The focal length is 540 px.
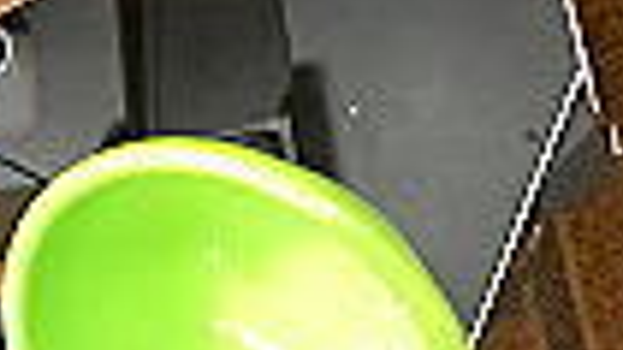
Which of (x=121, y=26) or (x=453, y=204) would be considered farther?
(x=121, y=26)

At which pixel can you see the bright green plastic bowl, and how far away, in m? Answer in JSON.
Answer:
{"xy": [222, 311], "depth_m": 0.164}

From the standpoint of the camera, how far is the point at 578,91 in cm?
36.6

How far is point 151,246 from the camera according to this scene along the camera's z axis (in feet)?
0.52

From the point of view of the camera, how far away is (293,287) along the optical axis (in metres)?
0.16

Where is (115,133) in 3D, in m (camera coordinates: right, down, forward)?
(-0.202, -0.043, 0.579)

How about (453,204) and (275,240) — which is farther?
(453,204)

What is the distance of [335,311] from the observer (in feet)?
0.50

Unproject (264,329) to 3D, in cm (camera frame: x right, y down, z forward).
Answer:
(-1.4, 4.6, 16.1)

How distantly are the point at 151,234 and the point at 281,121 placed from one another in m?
0.30

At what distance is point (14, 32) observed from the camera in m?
0.65

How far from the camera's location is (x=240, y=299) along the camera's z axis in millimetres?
164

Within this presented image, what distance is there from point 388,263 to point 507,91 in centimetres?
31.9

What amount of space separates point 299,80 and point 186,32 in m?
0.17

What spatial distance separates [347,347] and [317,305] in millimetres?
14

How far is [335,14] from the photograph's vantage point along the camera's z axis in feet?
1.53

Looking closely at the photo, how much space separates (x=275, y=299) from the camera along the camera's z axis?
159mm
